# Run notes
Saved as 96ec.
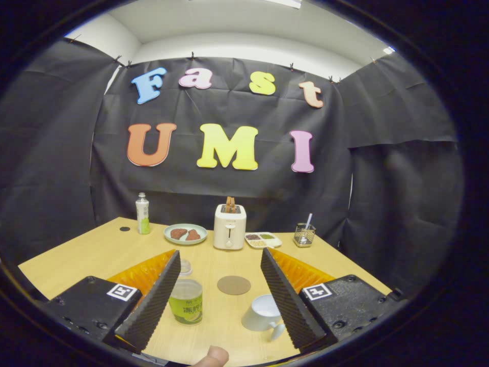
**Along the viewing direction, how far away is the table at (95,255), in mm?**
Close to 310 mm.

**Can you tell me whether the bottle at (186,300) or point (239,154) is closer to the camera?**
The bottle at (186,300).

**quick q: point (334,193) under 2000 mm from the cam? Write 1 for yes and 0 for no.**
1

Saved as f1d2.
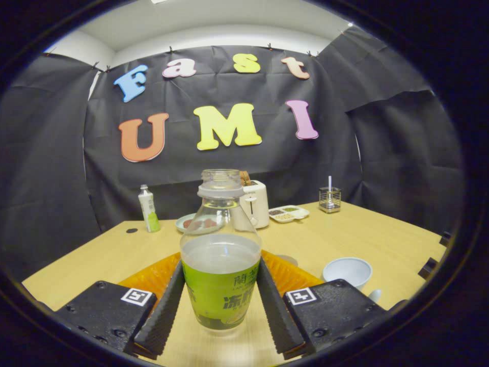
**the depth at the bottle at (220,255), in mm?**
94 mm from the camera.

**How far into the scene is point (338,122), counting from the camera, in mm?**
It's about 903 mm away.

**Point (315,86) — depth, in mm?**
The depth is 886 mm.

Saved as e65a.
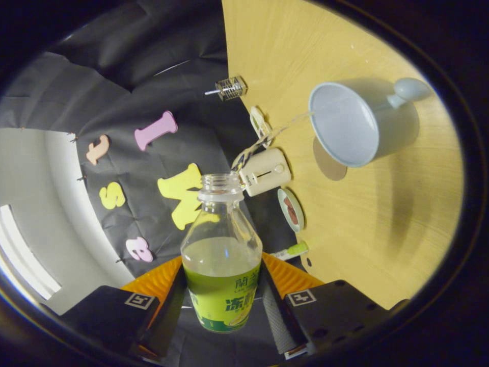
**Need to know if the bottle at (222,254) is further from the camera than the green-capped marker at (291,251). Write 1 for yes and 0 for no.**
0

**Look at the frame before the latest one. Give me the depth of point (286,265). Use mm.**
Depth: 108 mm.

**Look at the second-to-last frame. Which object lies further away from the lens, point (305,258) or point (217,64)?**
point (217,64)

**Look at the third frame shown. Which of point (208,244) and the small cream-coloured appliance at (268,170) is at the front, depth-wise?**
Point (208,244) is in front.

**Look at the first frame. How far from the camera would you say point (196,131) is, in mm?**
855 mm from the camera.

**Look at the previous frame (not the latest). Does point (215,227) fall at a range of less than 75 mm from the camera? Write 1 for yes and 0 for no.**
0

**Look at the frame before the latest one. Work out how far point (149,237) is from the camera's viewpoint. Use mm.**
That's 467 mm.

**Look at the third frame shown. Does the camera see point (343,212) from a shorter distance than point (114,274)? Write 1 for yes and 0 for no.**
1

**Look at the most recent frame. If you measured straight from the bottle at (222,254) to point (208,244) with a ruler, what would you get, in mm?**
My estimate is 12 mm.

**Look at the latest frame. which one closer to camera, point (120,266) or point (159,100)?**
I'd say point (159,100).

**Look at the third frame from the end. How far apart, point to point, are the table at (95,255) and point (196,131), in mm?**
About 848 mm apart.

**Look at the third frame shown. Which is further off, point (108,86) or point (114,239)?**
Probably point (114,239).

